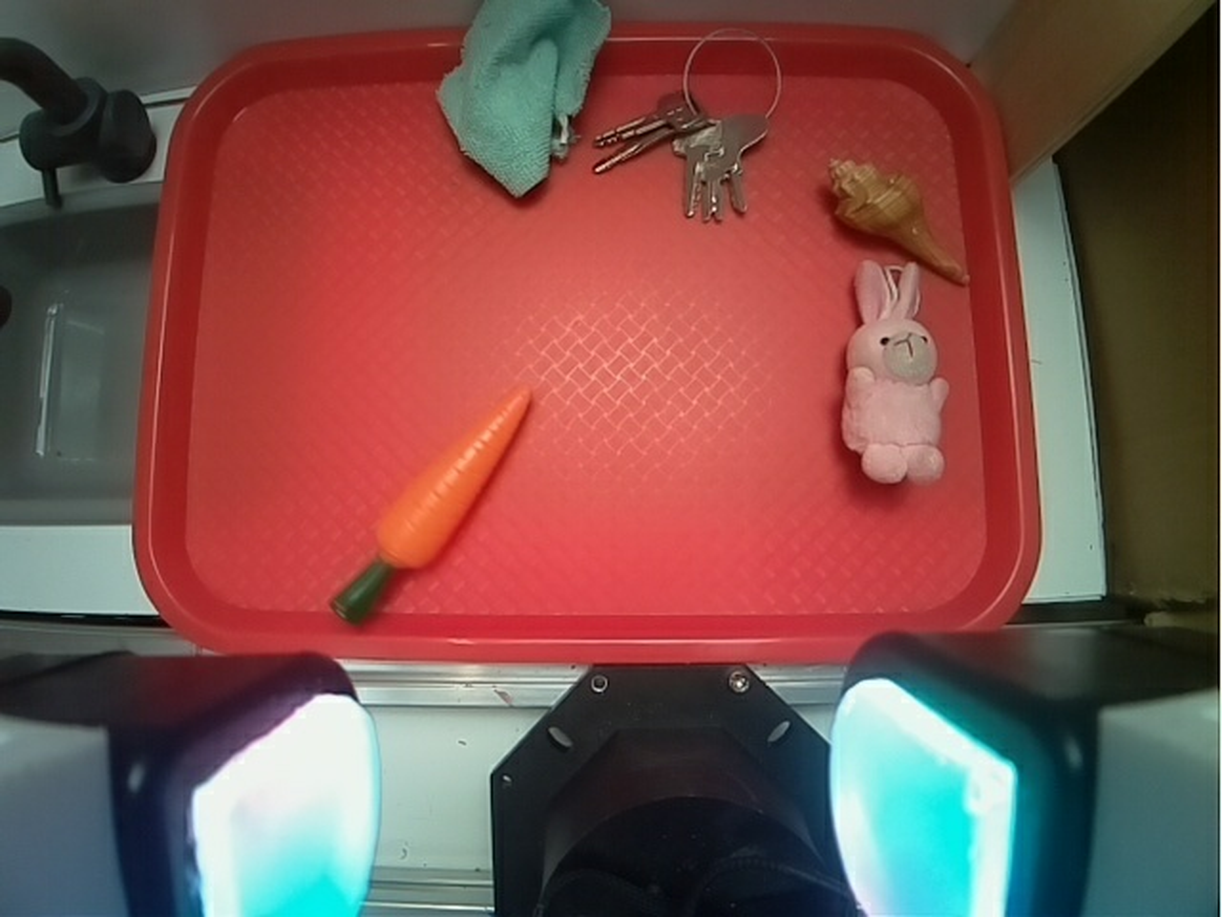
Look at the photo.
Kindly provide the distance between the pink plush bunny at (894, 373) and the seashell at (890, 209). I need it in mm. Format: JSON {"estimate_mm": 77}
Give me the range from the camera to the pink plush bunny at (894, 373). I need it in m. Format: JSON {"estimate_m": 0.278}
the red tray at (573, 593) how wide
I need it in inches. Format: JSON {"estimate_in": 10.6}
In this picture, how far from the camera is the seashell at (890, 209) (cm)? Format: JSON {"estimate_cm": 28.3}
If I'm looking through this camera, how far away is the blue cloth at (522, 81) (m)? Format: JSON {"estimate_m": 0.286}
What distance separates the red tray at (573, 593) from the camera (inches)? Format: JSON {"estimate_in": 11.5}
